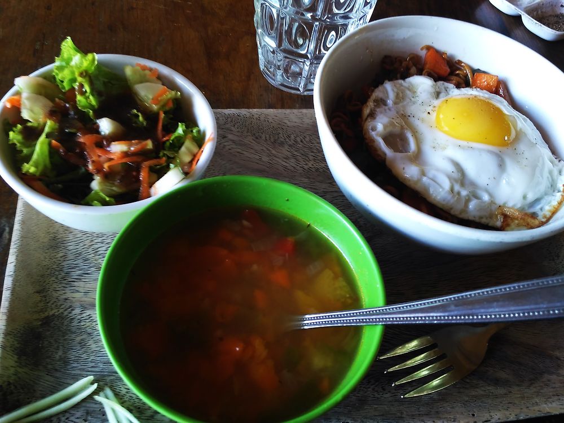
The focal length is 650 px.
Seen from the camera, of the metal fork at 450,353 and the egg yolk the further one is the egg yolk.
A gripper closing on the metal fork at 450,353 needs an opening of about 2.6 centimeters.
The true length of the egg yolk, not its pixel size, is 4.5 centimeters.
